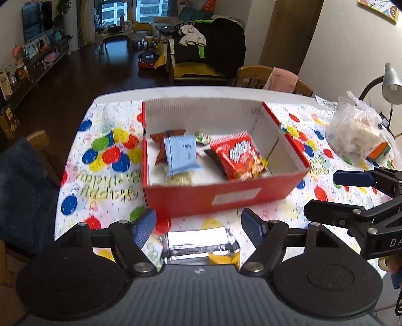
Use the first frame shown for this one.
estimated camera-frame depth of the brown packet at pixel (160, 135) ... 0.387 meters
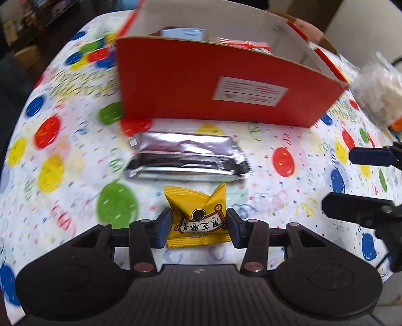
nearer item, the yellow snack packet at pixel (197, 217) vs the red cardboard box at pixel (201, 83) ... the yellow snack packet
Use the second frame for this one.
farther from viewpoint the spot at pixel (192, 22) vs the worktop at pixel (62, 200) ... the spot at pixel (192, 22)
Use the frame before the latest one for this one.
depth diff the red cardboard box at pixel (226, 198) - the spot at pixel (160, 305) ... 0.248 meters
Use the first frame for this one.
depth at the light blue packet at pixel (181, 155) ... 0.327 meters
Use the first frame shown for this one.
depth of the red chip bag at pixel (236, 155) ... 0.362 meters
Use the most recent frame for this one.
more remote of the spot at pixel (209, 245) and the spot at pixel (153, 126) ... the spot at pixel (153, 126)
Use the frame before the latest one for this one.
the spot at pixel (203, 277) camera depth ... 0.056 meters
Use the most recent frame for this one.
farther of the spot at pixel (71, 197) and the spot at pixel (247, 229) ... the spot at pixel (71, 197)
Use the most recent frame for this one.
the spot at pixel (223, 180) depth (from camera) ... 0.195 meters
